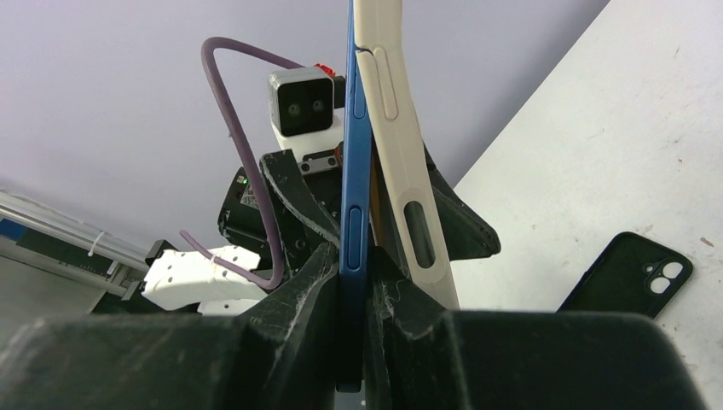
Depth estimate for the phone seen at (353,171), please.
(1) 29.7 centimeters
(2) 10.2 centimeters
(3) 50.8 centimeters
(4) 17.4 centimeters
2
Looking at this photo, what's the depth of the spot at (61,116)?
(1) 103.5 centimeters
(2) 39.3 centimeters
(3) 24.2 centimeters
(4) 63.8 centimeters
4
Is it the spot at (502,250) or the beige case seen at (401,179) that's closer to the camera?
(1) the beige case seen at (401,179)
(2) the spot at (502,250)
1
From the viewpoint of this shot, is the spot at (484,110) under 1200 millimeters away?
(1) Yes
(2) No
1
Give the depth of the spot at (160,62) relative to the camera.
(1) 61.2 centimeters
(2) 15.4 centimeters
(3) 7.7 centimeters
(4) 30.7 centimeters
1
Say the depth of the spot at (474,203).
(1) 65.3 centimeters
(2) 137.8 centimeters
1
